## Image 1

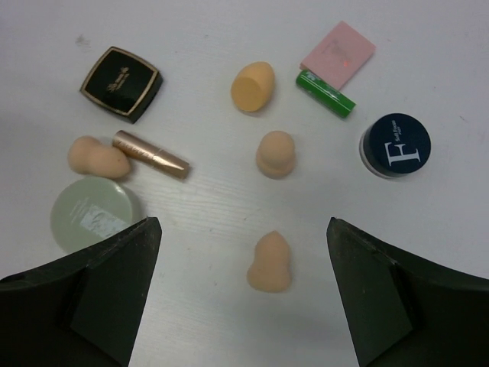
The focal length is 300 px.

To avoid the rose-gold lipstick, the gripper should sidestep right.
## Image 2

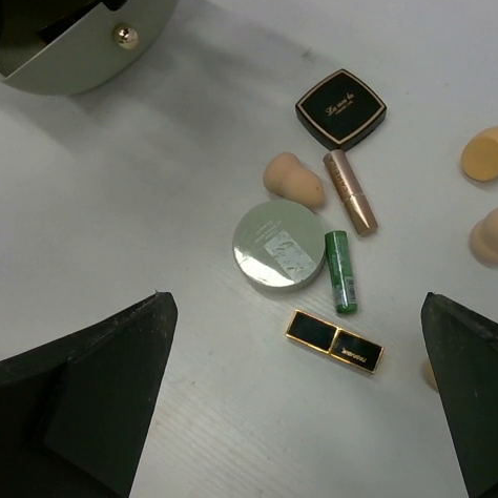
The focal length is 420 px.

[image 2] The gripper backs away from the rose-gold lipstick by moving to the left.
